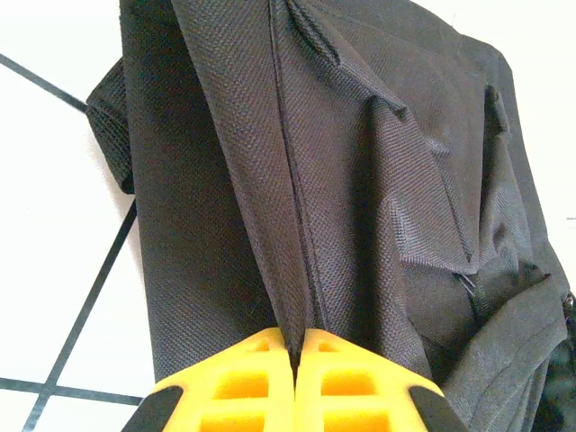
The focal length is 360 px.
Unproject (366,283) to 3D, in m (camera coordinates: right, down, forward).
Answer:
(0.030, 0.025, 0.134)

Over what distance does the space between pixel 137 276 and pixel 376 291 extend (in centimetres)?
9.8

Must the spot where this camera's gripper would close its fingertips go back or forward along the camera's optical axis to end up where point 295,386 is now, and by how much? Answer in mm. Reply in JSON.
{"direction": "back", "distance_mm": 27}

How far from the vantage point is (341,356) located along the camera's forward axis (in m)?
0.07

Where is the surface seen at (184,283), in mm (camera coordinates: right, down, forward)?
(-33, 21, 115)

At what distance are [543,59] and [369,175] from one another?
16.74 inches

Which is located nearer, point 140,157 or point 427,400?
point 427,400

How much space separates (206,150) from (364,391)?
8.4cm

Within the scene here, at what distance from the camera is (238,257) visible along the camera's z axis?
118 millimetres

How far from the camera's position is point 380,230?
136 mm

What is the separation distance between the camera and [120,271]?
0.477 feet

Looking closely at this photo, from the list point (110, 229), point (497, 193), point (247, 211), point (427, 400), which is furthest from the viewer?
point (497, 193)

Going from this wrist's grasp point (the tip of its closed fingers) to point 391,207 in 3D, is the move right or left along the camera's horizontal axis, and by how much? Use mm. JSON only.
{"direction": "right", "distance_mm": 40}

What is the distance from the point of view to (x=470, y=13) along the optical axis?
15.43 inches

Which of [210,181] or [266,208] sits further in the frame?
[210,181]

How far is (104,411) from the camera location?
14.0cm

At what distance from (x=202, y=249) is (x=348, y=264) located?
0.05m

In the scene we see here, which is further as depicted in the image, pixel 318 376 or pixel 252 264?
pixel 252 264

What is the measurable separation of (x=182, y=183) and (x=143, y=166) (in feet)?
0.04

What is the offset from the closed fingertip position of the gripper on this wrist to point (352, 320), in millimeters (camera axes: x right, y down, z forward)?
(22, 3, 34)

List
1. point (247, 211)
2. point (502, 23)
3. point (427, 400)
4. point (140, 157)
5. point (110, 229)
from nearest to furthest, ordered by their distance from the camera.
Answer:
point (427, 400) < point (247, 211) < point (140, 157) < point (110, 229) < point (502, 23)

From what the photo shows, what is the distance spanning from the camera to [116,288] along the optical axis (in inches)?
5.68

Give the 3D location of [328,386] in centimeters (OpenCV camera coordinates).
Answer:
(0.8, 3.4, 7.1)

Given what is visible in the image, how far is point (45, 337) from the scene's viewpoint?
5.04 inches

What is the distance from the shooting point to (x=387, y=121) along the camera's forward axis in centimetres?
15.0

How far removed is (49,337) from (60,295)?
0.01 metres

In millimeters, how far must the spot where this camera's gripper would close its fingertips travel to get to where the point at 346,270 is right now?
44
